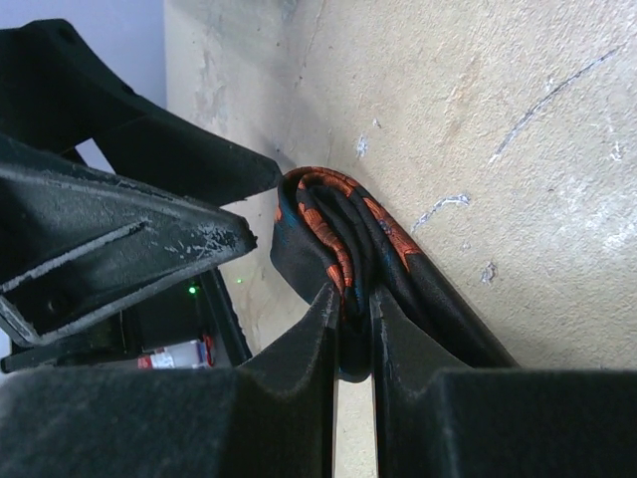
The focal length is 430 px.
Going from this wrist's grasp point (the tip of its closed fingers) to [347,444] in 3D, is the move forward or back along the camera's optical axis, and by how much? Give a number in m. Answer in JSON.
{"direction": "forward", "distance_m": 0.056}

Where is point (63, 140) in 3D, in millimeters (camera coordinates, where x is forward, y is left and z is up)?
(200, 111, 43)

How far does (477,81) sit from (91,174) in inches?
4.69

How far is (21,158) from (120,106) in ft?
0.23

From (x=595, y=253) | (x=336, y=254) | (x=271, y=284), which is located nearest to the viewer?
(x=595, y=253)

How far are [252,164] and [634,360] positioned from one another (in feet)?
0.55

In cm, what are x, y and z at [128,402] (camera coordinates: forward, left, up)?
(3.4, 1.4, -1.2)

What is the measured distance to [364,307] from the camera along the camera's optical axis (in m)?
0.13

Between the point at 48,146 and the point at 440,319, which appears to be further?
the point at 48,146

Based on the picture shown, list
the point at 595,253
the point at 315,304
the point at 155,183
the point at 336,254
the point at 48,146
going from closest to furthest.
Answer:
the point at 595,253
the point at 315,304
the point at 336,254
the point at 48,146
the point at 155,183

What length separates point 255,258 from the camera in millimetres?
300

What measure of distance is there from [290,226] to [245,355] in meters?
0.24

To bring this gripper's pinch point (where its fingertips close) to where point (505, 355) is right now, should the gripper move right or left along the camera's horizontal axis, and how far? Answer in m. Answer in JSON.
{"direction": "right", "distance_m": 0.035}

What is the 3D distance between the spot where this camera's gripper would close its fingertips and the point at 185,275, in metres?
0.06

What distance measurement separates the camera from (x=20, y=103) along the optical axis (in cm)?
18.5

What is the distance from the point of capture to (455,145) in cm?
11.5

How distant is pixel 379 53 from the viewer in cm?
14.1

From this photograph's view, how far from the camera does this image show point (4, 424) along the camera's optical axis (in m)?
0.03

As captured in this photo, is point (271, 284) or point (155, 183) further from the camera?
point (271, 284)

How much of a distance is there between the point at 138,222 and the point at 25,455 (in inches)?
4.79

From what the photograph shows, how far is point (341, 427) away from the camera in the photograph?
209mm

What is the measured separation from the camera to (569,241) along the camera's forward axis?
8.8cm

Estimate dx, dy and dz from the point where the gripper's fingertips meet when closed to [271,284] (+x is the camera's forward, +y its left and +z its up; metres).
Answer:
(0.129, 0.042, -0.011)

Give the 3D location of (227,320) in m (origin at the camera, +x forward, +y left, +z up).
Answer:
(0.388, 0.079, -0.071)

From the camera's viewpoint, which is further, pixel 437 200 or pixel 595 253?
pixel 437 200

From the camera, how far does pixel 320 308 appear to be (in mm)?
115
